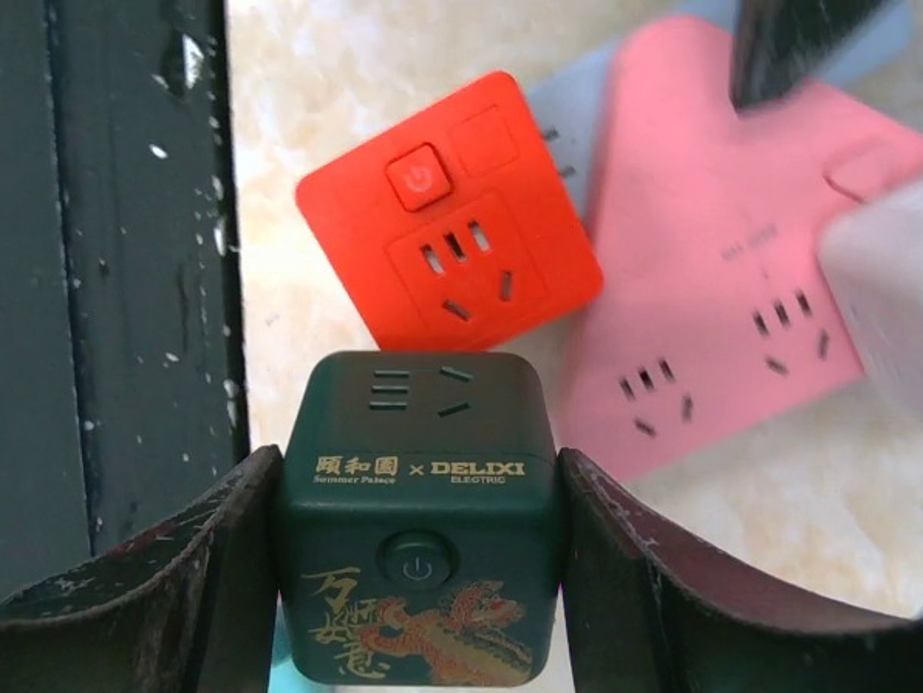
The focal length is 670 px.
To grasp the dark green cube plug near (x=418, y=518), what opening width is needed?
2.1 inches

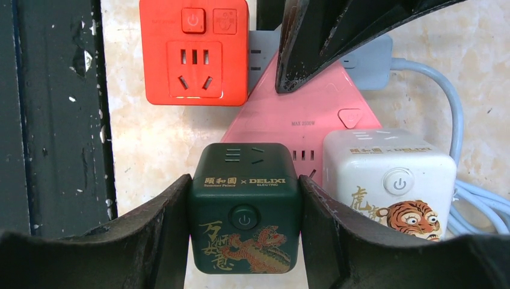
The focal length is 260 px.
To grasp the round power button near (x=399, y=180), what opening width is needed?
0.6 inches

